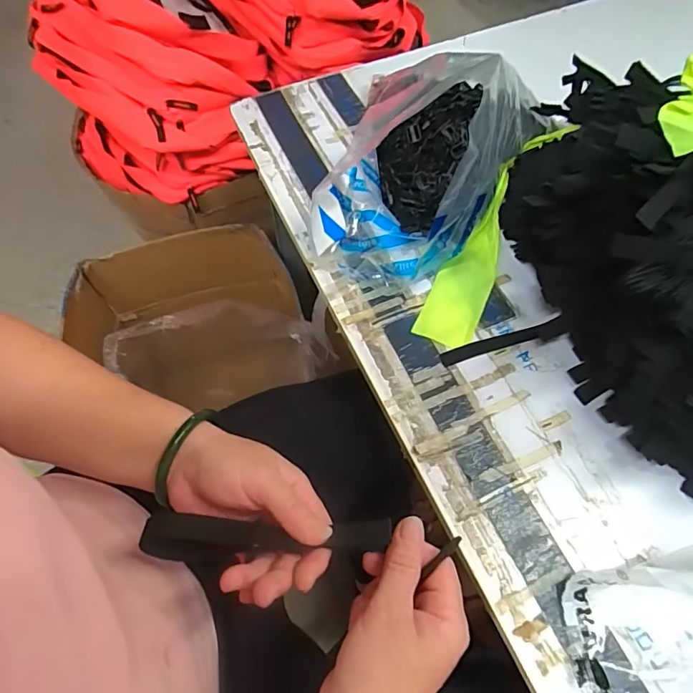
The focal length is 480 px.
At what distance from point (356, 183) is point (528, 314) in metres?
0.234

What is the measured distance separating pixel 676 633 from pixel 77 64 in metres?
1.044

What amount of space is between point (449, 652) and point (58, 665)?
194 millimetres

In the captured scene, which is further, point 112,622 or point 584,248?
point 584,248

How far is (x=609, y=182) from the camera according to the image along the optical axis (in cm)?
38.6

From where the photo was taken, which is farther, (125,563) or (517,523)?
(517,523)

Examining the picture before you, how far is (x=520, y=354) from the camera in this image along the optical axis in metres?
0.477

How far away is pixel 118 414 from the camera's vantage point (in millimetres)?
329

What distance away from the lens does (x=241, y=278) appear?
109.7 centimetres

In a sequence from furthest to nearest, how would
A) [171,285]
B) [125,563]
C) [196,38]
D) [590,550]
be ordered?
[171,285] → [196,38] → [590,550] → [125,563]

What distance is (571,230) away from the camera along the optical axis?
0.428m

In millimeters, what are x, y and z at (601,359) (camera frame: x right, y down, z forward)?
(220, 11, 414)

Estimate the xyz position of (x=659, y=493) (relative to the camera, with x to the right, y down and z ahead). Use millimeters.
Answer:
(269, 126, 411)

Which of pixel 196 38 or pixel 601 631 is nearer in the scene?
pixel 601 631

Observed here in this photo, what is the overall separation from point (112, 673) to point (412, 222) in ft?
1.517

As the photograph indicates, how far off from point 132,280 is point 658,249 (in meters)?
0.946

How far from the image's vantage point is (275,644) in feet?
1.340

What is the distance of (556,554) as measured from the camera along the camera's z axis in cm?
38.5

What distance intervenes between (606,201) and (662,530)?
10.92 inches

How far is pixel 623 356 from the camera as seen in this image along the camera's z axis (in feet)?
1.298

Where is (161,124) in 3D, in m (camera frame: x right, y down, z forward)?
(-0.305, -0.366, 0.789)

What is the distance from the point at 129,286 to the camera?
3.338 feet

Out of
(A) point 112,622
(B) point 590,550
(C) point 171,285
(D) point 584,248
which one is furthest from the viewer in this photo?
(C) point 171,285
